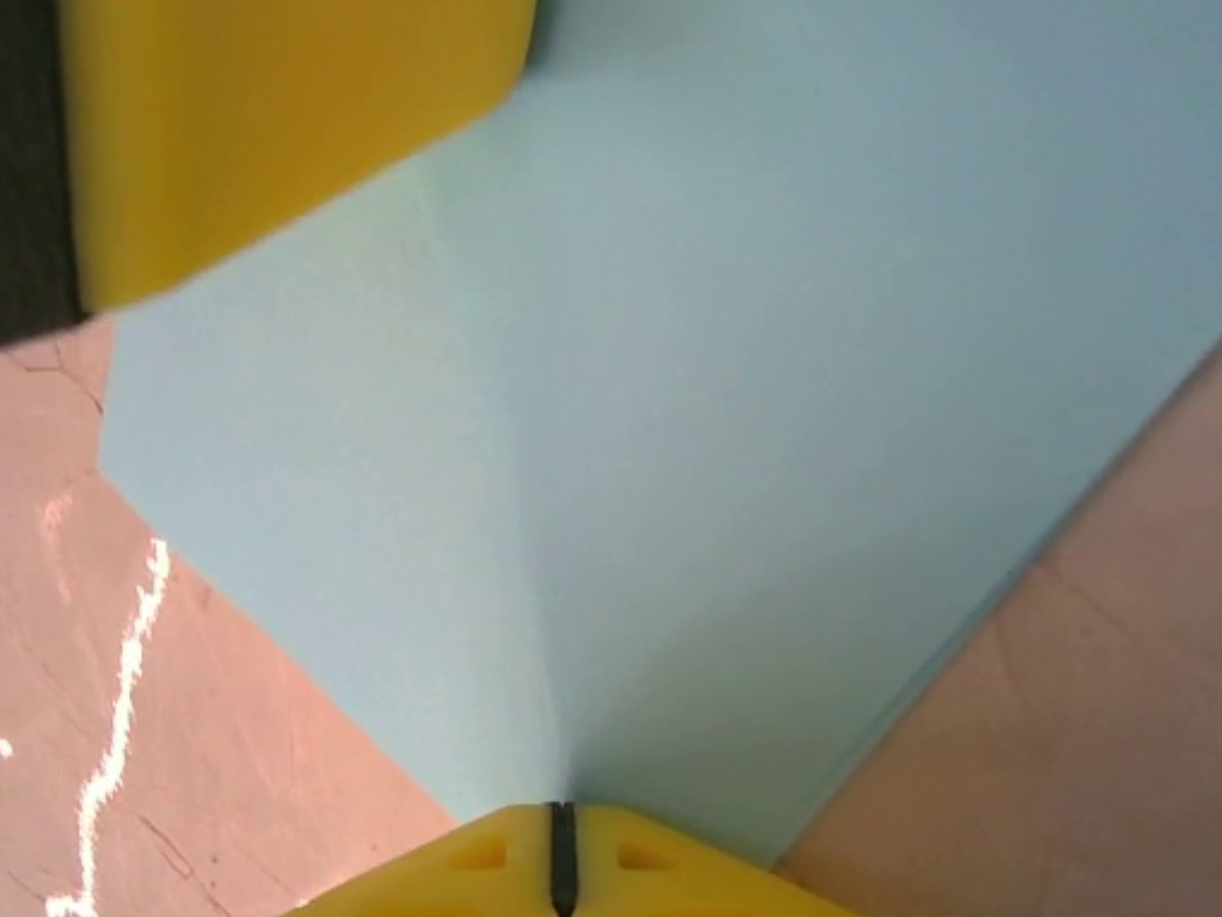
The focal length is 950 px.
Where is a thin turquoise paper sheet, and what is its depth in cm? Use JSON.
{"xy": [620, 445], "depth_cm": 8.0}
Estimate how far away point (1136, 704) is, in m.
0.06
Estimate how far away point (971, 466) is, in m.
0.06
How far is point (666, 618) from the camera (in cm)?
8.2
